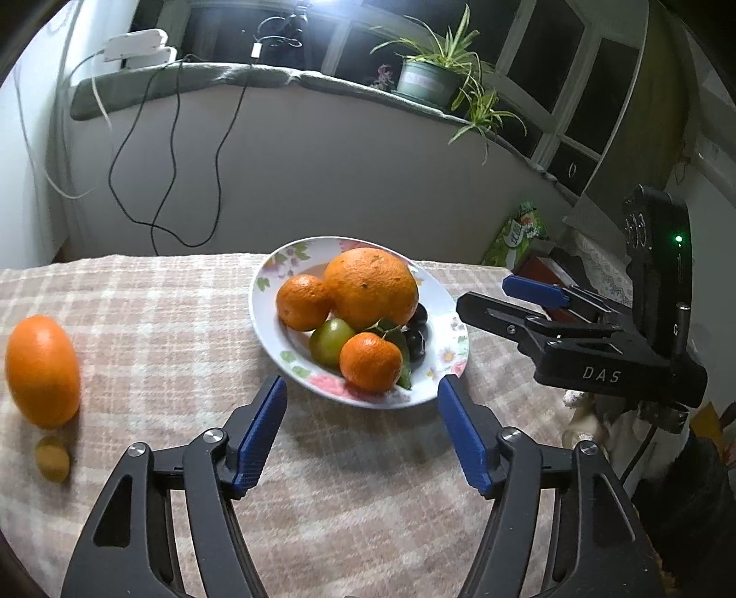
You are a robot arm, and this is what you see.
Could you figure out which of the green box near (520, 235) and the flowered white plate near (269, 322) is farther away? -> The green box
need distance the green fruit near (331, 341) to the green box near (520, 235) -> 805 mm
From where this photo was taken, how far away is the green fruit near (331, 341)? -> 182 mm
